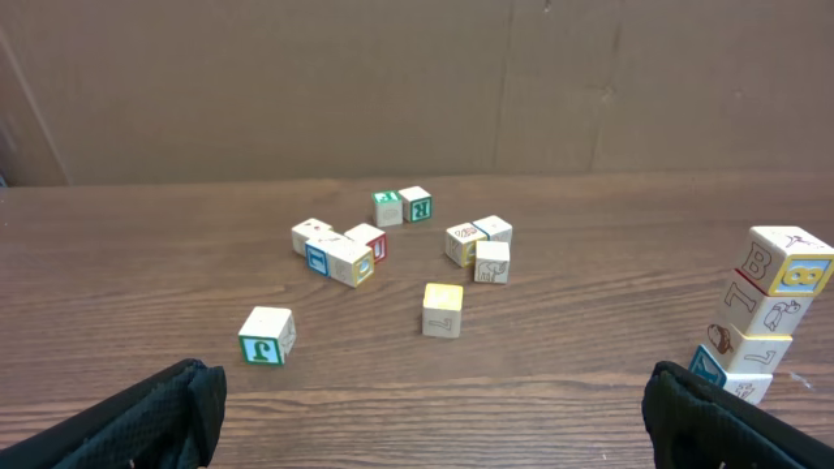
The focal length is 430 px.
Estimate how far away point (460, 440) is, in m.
0.262
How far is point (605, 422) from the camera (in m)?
0.273
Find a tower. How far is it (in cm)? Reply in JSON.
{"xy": [772, 313], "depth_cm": 24.6}
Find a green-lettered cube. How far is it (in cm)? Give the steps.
Pixel: (267, 335)
Edge pixels: (265, 363), (268, 307)
Size in pixels = √((268 − 265)² + (363 − 307)²) = 56 px
Actual size ≈ 4.1 cm
Distance from the camera = focal length × actual size / size in pixels = 430 × 4.1 / 56 = 31.5 cm
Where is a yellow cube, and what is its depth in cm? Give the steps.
Pixel: (443, 310)
Edge pixels: (440, 336), (444, 284)
Size in pixels = √((444 − 440)² + (336 − 284)²) = 52 px
Actual size ≈ 4.1 cm
Distance from the camera = focal length × actual size / size in pixels = 430 × 4.1 / 52 = 33.9 cm
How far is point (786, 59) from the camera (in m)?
0.574
